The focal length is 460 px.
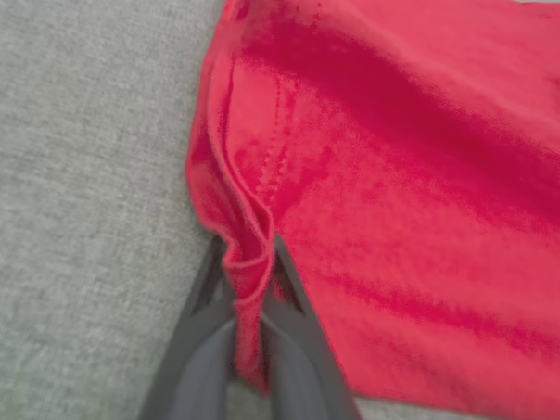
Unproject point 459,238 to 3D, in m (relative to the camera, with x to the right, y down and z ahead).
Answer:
(0.048, 0.008, 0.124)

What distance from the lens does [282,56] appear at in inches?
5.30

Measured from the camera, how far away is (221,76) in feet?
0.42

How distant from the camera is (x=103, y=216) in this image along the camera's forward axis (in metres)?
0.10

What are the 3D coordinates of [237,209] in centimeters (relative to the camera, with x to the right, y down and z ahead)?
(-0.9, 0.0, 10.0)

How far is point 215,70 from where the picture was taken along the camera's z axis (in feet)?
0.42

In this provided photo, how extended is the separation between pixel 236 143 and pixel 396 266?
5.0 centimetres

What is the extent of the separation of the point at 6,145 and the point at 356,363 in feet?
0.30

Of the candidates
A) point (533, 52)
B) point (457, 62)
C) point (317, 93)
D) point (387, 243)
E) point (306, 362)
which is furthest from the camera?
point (533, 52)

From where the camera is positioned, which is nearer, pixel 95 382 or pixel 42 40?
pixel 95 382

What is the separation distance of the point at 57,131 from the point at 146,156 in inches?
0.85

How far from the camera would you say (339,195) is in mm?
120

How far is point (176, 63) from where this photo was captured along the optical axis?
5.26 inches

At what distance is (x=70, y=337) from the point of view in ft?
0.27

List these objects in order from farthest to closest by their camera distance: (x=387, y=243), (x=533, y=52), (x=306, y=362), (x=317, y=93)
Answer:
(x=533, y=52)
(x=317, y=93)
(x=387, y=243)
(x=306, y=362)

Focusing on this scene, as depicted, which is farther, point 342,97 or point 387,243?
point 342,97

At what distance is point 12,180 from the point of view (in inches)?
3.75

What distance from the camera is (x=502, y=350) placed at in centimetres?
10.8

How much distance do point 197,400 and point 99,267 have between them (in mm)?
40

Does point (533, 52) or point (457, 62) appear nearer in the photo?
point (457, 62)

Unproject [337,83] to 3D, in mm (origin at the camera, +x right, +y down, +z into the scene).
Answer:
(17, -37, 136)

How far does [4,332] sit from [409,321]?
0.08 m
